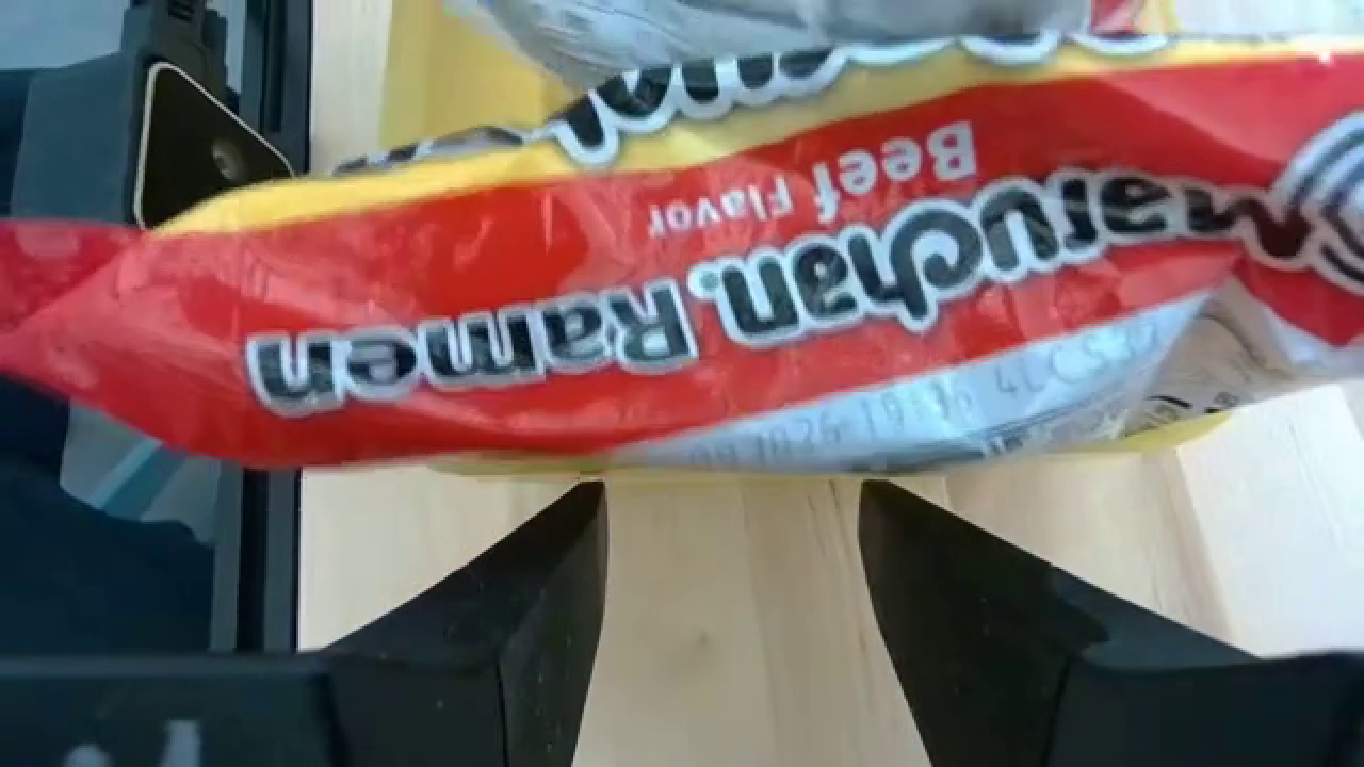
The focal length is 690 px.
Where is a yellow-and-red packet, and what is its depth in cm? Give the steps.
Pixel: (917, 254)
Edges: (673, 68), (698, 465)
Apparent size = √((698 − 673)² + (465 − 68)²) = 398 px
Actual size ≈ 3.9 cm
Depth = focal length × actual size ÷ apparent size = 690 × 3.9 ÷ 398 = 6.8 cm
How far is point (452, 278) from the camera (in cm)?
6.6
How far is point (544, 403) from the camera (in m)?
0.066
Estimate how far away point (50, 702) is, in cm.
3.4
